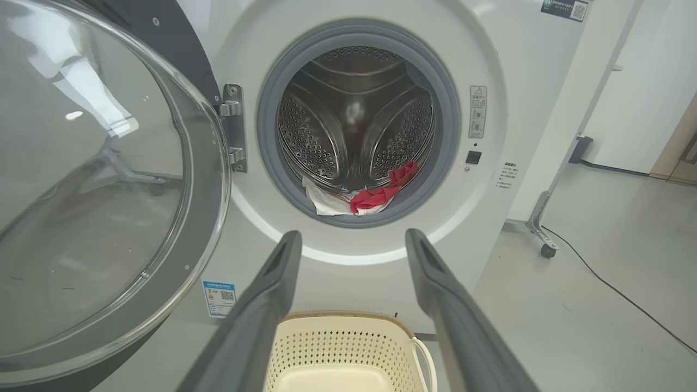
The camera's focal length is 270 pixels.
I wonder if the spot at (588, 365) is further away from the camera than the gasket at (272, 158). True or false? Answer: True
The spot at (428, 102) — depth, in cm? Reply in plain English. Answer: From where the picture was taken, the spot at (428, 102) is about 40.6 cm away.
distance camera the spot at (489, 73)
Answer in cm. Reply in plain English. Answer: Seen from the camera, the spot at (489, 73) lies at a depth of 37.1 cm.
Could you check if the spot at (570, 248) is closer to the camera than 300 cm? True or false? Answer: True
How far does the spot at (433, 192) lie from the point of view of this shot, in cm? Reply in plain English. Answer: Measured from the camera, the spot at (433, 192) is 46.1 cm away.
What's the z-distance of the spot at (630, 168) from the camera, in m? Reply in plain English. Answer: Looking through the camera, the spot at (630, 168) is about 2.443 m away.
